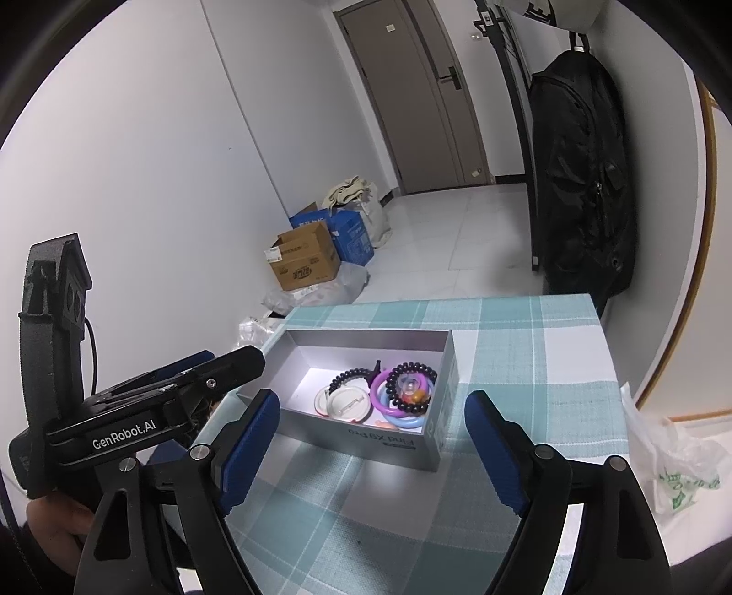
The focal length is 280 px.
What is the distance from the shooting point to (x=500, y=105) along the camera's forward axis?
158.4cm

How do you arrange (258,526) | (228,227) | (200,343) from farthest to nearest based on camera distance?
(228,227) > (200,343) > (258,526)

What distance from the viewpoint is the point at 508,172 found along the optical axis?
1.960 meters

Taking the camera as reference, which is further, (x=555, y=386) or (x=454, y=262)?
(x=454, y=262)

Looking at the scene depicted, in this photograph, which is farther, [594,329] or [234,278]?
[234,278]

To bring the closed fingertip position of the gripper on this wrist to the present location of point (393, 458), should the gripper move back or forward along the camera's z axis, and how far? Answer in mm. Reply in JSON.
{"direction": "forward", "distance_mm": 64}

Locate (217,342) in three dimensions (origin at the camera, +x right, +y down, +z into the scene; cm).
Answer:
(-63.9, 10.3, 102.2)

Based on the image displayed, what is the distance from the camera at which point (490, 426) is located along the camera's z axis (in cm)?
8.6

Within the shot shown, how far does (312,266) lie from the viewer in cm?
116.6

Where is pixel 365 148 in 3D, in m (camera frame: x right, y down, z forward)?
(-0.067, -1.408, 2.062)

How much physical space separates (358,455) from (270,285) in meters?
1.194

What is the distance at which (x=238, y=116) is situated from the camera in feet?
3.179

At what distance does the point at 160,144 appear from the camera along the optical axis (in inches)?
26.61

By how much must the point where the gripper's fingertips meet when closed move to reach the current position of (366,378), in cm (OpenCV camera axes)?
(-0.9, 2.7, 15.8)

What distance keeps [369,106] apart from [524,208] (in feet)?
5.154

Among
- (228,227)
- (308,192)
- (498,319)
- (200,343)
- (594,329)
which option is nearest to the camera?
(594,329)

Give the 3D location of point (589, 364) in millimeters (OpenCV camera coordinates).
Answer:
(202, 44, 205)

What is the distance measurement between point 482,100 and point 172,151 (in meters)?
2.151

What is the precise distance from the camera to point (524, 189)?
6.003ft

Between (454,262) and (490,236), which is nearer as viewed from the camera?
(454,262)

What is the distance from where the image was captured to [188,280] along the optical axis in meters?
0.893

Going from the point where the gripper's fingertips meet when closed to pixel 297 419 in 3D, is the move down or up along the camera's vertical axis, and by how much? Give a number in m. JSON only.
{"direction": "down", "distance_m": 0.045}

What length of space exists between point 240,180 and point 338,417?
48.06 inches

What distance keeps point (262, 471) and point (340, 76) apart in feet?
8.336

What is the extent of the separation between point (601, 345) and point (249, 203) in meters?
1.328

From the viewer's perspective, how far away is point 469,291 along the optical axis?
106.4cm

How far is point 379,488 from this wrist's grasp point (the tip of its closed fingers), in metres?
0.116
